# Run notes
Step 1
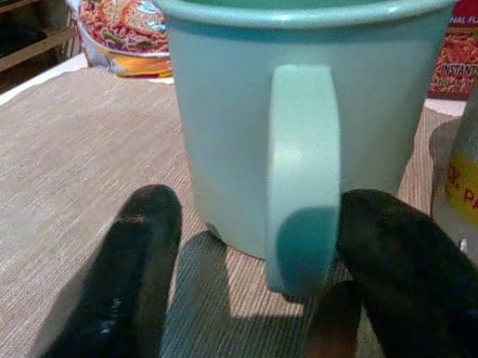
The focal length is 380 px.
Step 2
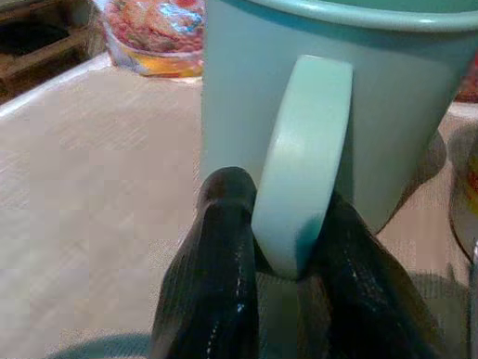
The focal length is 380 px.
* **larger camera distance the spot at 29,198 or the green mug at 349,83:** The spot at 29,198.
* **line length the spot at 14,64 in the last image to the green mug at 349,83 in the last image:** 136.2 cm.
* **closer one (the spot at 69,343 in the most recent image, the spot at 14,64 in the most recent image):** The spot at 69,343 in the most recent image.
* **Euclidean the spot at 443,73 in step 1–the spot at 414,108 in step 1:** 11.9 cm.
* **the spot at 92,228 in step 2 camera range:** 14.4 cm.
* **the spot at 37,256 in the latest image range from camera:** 13.4 cm.
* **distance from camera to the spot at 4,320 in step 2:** 11.4 cm.
